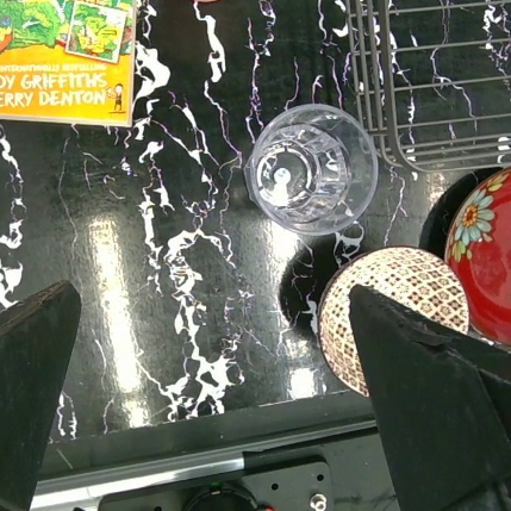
<question>Relative to the rack at (475, 37), is steering to the left a move toward or away from it?</question>
<answer>Away from.</answer>
<question>With respect to the book, does a rightward slide of the gripper in the camera image move it away from it or toward it?</question>
<answer>Away from it.</answer>
